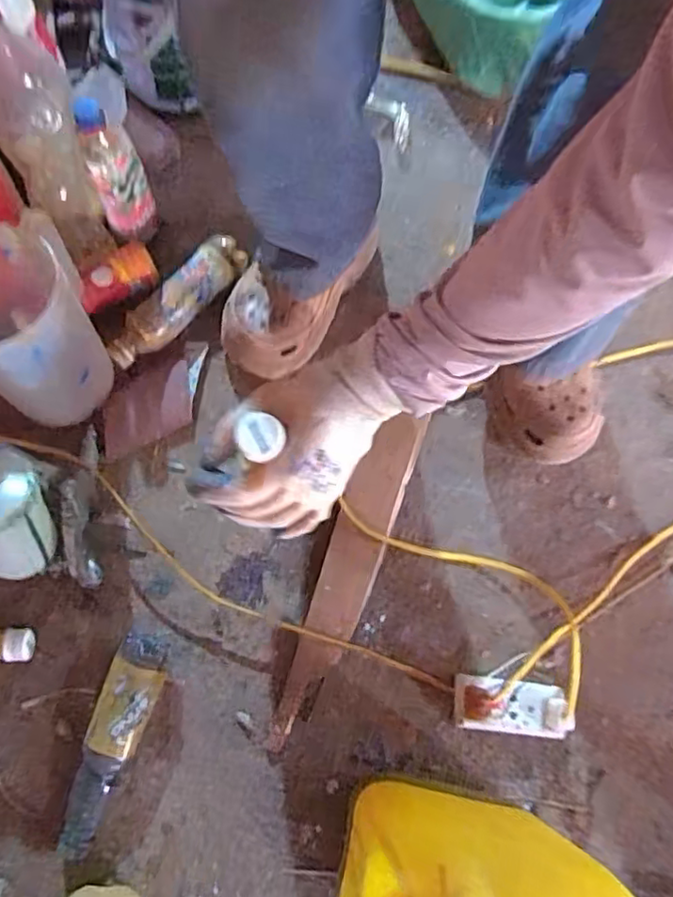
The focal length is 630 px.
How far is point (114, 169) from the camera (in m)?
0.71
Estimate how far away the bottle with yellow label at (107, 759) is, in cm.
61.7
